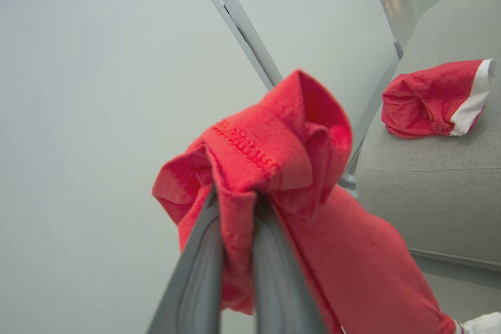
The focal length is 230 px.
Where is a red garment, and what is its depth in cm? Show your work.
Location: (435, 96)
Opposite edges: (436, 66), (440, 135)
Apparent span = sqrt((440 - 436)^2 + (135 - 66)^2) = 69 px
Actual span: about 12.0 cm
Distance from the camera = focal length * actual span / apparent span = 230 * 12.0 / 69 = 40.0 cm
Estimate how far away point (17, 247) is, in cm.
35.2
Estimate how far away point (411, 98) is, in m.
0.43
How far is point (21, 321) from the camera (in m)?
0.35
